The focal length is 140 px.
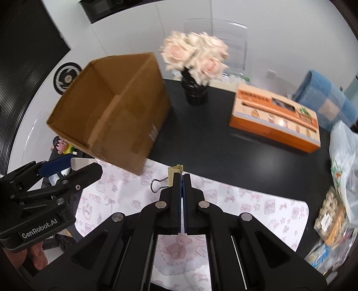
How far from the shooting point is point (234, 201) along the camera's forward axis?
12.78 inches

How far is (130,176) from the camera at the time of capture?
0.409m

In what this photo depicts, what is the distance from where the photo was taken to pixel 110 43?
2.874ft

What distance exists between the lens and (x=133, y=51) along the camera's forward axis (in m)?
1.014

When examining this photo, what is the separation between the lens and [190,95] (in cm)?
42.1

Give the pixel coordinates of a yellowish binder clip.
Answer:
[170, 173]

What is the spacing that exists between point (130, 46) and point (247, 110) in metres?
1.161

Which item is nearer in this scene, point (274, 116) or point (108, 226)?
point (108, 226)

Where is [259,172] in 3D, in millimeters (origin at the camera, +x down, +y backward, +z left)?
(80, -333, -223)

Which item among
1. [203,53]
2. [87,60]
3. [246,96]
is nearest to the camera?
[203,53]

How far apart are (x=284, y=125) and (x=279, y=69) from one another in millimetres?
973

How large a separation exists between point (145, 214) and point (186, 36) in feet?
1.249

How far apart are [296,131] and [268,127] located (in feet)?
0.341

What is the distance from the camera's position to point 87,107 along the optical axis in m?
0.429

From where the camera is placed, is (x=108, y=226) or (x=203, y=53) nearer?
(x=108, y=226)

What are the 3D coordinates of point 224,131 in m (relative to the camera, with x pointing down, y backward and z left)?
(-0.039, -0.400, -0.136)

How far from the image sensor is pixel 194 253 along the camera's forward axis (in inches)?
11.52

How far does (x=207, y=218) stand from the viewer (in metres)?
0.069
